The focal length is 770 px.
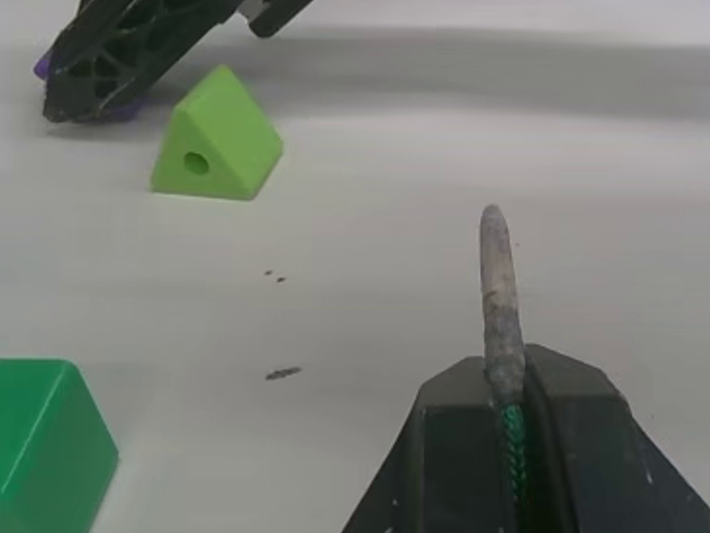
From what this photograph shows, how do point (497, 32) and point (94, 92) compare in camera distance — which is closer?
point (94, 92)

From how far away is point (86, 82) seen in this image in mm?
254

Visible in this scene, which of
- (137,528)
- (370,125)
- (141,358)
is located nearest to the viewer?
(137,528)

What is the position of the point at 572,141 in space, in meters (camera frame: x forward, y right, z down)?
(0.239, 0.069, -0.040)

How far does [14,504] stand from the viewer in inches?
4.94

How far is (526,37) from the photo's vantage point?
0.996 ft

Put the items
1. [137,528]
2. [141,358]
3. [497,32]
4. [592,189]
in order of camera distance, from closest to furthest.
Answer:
[137,528] < [141,358] < [592,189] < [497,32]

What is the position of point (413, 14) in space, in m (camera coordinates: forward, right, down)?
(0.330, 0.025, -0.107)

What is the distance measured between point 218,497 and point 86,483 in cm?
2.4

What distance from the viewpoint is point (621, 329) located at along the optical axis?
17.2 centimetres

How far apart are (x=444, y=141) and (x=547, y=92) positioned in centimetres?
4.8

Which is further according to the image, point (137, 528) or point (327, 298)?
point (327, 298)

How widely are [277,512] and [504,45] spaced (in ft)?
0.710

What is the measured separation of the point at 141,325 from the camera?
19.4cm

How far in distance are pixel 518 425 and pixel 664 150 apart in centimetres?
17.5

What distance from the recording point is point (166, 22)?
0.241 m

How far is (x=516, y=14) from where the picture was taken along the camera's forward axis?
1.061 ft

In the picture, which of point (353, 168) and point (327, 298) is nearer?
point (327, 298)

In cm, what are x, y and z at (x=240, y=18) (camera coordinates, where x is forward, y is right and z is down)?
(33.8, -4.8, -10.5)

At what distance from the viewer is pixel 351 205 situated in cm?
22.4

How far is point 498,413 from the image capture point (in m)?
0.079

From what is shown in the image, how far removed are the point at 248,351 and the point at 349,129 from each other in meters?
0.102

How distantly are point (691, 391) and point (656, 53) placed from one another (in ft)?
0.574
